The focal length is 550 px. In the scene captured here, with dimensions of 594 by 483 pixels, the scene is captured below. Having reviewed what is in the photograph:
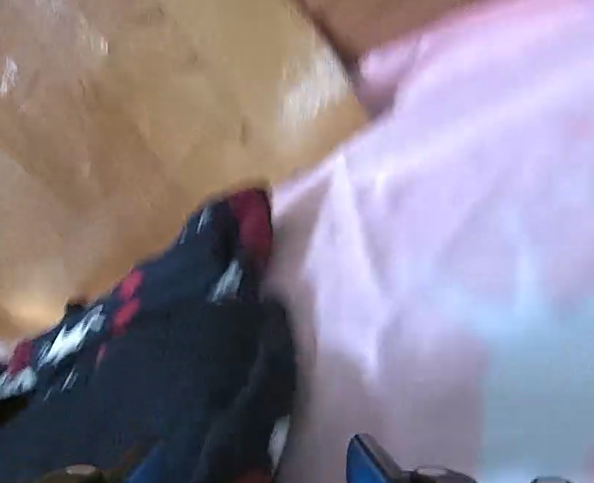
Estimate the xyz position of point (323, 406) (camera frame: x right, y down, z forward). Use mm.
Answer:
(11, 67, 215)

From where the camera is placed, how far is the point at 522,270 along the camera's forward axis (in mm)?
209

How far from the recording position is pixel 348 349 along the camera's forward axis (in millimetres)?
237

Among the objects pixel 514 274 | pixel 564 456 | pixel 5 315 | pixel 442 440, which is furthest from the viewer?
pixel 5 315

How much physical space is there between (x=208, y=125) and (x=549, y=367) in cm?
33.1

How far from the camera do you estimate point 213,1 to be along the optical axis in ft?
1.282

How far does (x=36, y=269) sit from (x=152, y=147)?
0.556ft

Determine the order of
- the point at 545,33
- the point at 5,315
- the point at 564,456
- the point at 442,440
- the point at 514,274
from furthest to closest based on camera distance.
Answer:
the point at 5,315, the point at 545,33, the point at 514,274, the point at 442,440, the point at 564,456

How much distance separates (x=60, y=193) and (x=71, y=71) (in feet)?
0.357

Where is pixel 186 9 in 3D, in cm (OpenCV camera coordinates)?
(-8.2, -18.2, 39.4)

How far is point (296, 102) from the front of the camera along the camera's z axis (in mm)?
417

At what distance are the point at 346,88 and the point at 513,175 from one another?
7.15 inches

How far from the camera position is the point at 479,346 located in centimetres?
19.1

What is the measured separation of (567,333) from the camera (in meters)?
0.169

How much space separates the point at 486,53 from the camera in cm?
39.4

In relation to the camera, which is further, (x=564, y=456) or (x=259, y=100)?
(x=259, y=100)

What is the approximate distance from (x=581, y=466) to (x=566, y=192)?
5.51 inches

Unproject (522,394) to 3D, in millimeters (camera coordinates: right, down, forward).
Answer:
(74, 47, 162)

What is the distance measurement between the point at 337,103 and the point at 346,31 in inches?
2.29

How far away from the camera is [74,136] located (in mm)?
431

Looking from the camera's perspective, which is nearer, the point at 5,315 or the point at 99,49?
the point at 99,49

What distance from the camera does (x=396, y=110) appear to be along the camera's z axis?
41.2cm
